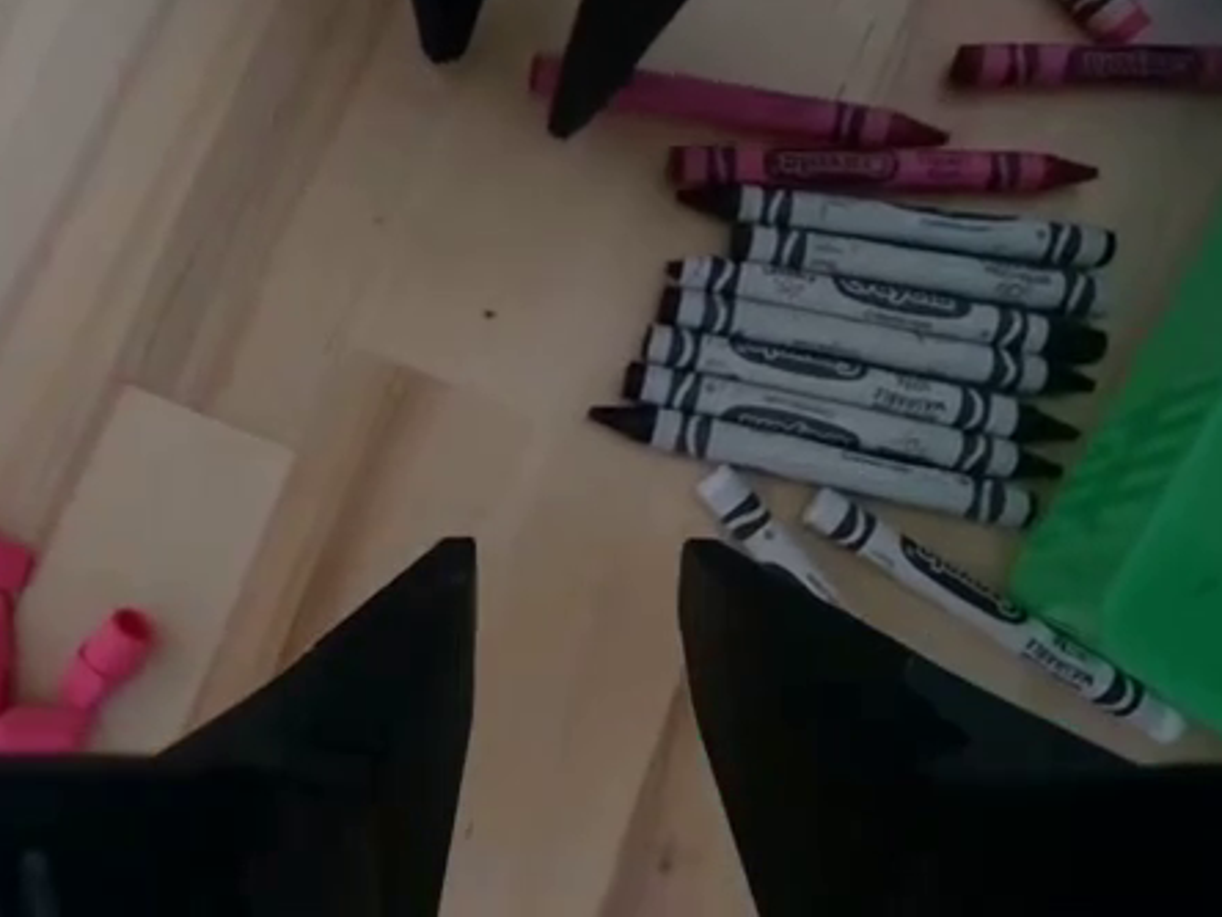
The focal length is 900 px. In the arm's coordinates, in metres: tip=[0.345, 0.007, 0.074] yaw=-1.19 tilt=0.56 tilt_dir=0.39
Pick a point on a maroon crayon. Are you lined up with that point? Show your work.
Maroon crayon: pixel (923, 172)
Going straight down, the gripper lands at: (557, 599)
Error right in the picture ≈ 0.080 m
Error up in the picture ≈ 0.090 m
Picture right, in the arm's axes = (cos(yaw), sin(yaw)) = (cos(-1.19), sin(-1.19)) = (0.372, -0.928)
Picture up, in the arm's axes = (-sin(yaw), cos(yaw)) = (0.928, 0.372)
Move = error right × picture right + error up × picture up = 0.080 × (0.372, -0.928) + 0.090 × (0.928, 0.372) = (0.113, -0.041) m
Target = tip + move = (0.345, 0.007) + (0.113, -0.041) = (0.458, -0.034) m
Distance to move = √(0.113² + (-0.041)²) = 0.120 m
Lined up (within 0.02 m)? 0.120 ≥ 0.02, so no
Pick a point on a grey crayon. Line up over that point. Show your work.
Grey crayon: pixel (1058, 293)
Going straight down, the gripper lands at: (557, 599)
Error right in the picture ≈ 0.106 m
Error up in the picture ≈ 0.062 m
Picture right, in the arm's axes = (cos(yaw), sin(yaw)) = (cos(-1.19), sin(-1.19)) = (0.372, -0.928)
Picture up, in the arm's axes = (-sin(yaw), cos(yaw)) = (0.928, 0.372)
Move = error right × picture right + error up × picture up = 0.106 × (0.372, -0.928) + 0.062 × (0.928, 0.372) = (0.097, -0.075) m
Target = tip + move = (0.345, 0.007) + (0.097, -0.075) = (0.442, -0.068) m
Distance to move = √(0.097² + (-0.075)²) = 0.123 m
Already lined up (within 0.02 m)? 0.123 ≥ 0.02, so no
